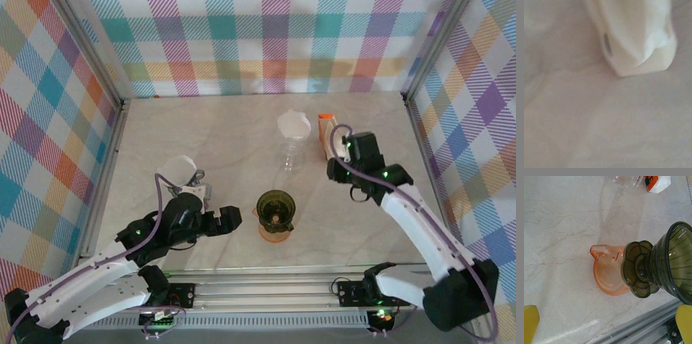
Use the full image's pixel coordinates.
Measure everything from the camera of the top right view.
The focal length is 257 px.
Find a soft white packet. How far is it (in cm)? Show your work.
Location: (631, 15)
Edge pixels: (592, 20), (671, 9)
Size in pixels = sqrt((671 - 592)^2 + (20 - 9)^2) = 80 px
True size ≈ 7.0 cm
Depth = focal length * true size / size in pixels = 257 * 7.0 / 80 = 22.5 cm
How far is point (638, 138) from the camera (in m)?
0.272
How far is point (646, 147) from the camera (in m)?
0.269
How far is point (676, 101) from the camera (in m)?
0.274
